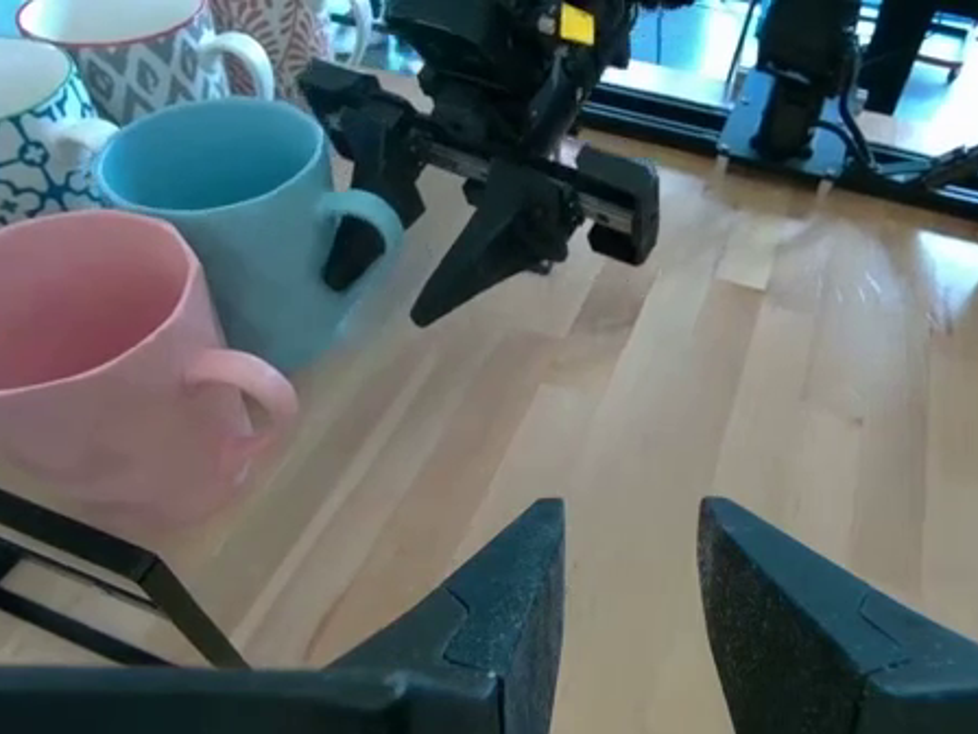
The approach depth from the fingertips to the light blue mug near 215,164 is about 9 inches.
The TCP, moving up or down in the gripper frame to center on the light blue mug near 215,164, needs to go 2 inches up.
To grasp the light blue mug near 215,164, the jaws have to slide left.
